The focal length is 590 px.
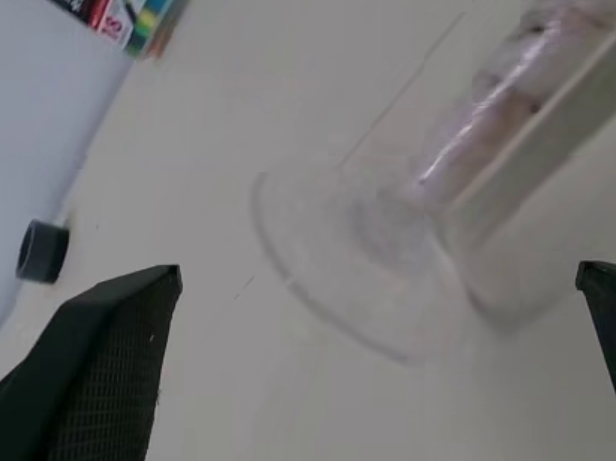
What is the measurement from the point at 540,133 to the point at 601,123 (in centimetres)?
1.7

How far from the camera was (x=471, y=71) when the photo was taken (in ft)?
0.593

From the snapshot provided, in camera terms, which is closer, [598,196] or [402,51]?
[598,196]

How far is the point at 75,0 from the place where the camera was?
1.672 feet

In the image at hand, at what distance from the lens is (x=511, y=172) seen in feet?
0.520

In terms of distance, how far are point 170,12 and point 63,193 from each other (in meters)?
0.317

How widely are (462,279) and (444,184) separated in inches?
1.22

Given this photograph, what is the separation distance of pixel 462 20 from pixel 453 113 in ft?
0.113

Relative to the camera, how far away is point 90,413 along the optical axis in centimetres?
6.6

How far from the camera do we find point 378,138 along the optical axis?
0.708 feet

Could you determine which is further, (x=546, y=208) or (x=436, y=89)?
(x=436, y=89)

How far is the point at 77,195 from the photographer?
65.7 cm

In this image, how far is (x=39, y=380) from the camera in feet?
0.207

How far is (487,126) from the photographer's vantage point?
16.9 centimetres

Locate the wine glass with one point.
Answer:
(508, 93)

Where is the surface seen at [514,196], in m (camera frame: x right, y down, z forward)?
(0.055, -0.009, 0.156)

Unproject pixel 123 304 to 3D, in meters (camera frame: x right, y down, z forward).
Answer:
(-0.024, 0.010, 0.077)

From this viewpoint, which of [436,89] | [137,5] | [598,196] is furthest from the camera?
[137,5]
